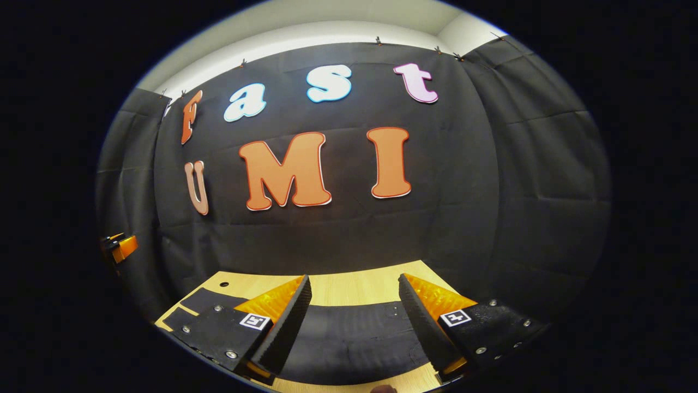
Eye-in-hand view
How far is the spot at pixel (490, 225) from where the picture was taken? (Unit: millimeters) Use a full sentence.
From the lens, the spot at pixel (490, 225) is about 591 millimeters away.

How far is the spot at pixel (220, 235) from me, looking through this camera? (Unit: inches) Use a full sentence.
Measured from the camera, the spot at pixel (220, 235) is 22.7 inches away.

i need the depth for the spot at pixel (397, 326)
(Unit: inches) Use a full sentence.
Looking through the camera, the spot at pixel (397, 326) is about 12.7 inches away.

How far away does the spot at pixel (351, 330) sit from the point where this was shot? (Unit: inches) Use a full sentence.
The spot at pixel (351, 330) sits 12.9 inches from the camera.

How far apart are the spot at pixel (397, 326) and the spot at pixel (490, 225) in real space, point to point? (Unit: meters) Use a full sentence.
Measured in 3D, the distance from the spot at pixel (397, 326) to the spot at pixel (490, 225) is 0.627 meters.

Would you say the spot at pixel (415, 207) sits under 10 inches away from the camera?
no

